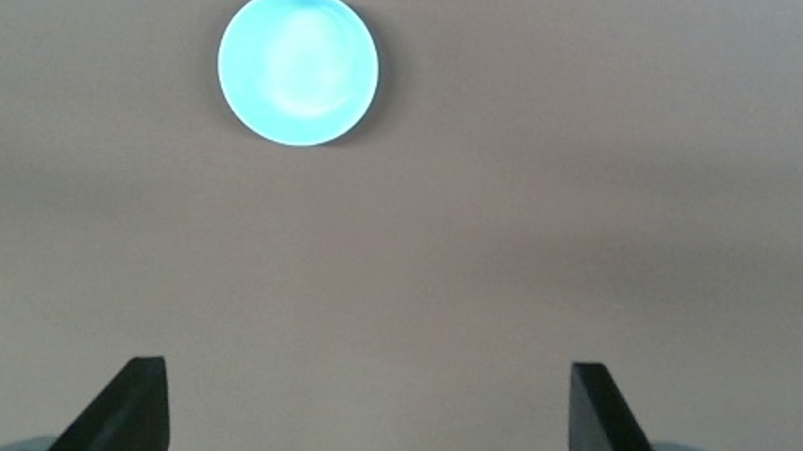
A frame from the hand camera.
> I'm aiming for the blue bowl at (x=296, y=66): left or right from here?
1: left 2: right
1: left
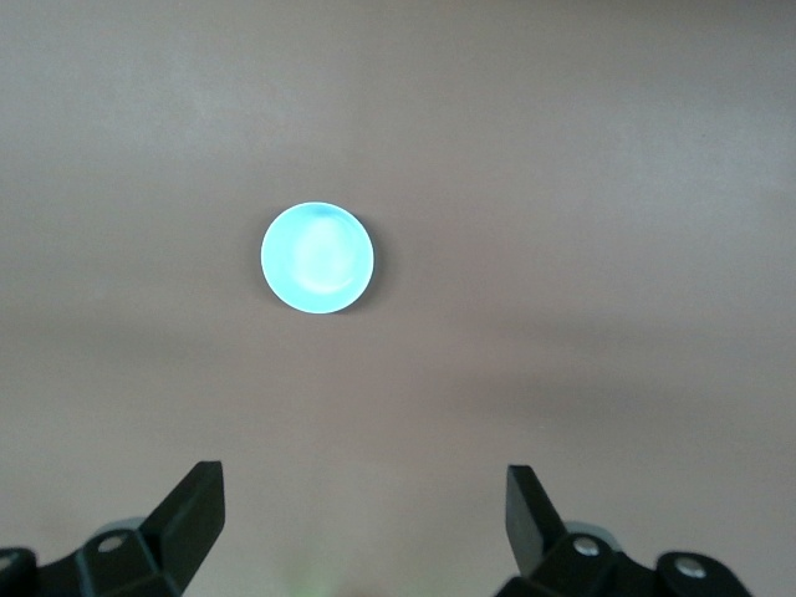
> I'm aiming for the blue bowl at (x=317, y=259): left or right from here?
1: left 2: right
1: left
